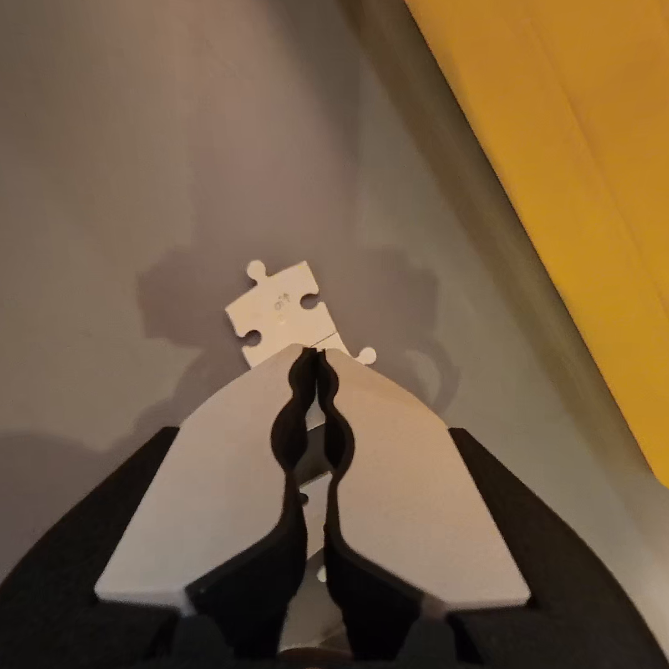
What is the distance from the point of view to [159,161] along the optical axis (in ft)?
0.443

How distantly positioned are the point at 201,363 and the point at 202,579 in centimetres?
8.9

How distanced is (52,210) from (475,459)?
0.133 m

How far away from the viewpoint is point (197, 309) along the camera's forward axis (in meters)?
0.140

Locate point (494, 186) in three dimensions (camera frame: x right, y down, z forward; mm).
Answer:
(50, -45, 150)

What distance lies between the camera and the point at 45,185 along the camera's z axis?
13.1 centimetres

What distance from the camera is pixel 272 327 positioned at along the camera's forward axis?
142 millimetres

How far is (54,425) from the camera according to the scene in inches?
5.40

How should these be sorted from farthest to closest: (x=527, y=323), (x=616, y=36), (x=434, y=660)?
(x=527, y=323), (x=616, y=36), (x=434, y=660)

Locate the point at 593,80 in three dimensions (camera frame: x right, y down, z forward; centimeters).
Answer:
(4.6, -4.4, 8.9)

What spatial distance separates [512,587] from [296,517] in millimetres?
35

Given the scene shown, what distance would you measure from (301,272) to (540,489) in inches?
4.66

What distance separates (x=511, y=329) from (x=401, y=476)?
0.303 feet

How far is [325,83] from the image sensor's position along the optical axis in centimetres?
13.9

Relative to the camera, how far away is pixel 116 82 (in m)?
0.132

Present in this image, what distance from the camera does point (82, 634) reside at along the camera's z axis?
0.052 m

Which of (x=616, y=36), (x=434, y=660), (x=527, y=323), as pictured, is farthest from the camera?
(x=527, y=323)

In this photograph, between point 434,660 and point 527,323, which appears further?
point 527,323

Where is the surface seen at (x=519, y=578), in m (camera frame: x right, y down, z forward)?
(0.027, 0.036, 0.063)

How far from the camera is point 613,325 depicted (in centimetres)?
13.1

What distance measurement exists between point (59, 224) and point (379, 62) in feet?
0.342
